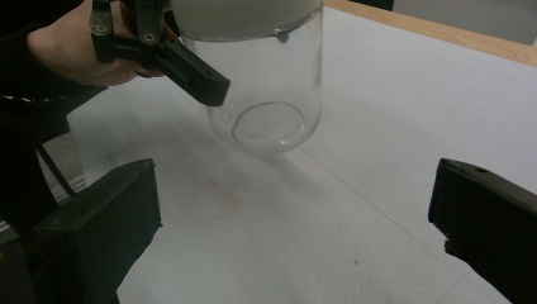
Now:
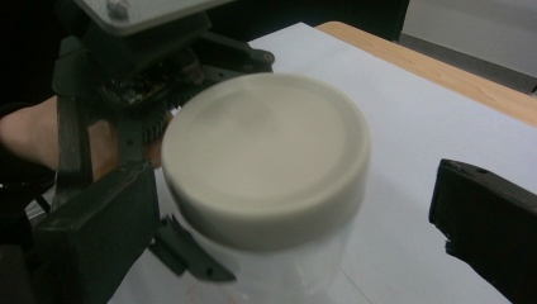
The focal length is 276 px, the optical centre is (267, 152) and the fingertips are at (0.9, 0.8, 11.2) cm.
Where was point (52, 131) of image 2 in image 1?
[78, 28]
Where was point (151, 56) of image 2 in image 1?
out of view
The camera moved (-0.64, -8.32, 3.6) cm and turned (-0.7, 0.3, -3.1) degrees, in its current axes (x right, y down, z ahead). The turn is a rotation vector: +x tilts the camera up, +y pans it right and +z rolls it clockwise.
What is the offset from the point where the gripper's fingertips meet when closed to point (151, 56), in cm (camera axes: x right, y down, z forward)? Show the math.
Match in image 1: out of view, so can't triangulate
Estimated depth ~ 13.8 cm
Right of the camera = (x - centre x) * depth / focal length = (151 - 267) * 13.8 / 276 = -5.8 cm
Down from the camera = (y - centre y) * depth / focal length = (56 - 152) * 13.8 / 276 = -4.8 cm
Offset = (right, down, depth) - fingertips = (-5.8, -4.8, 13.8) - (0.9, 0.8, 11.2) = (-6.7, -5.6, 2.6) cm
Is that point where the fingertips would close? no
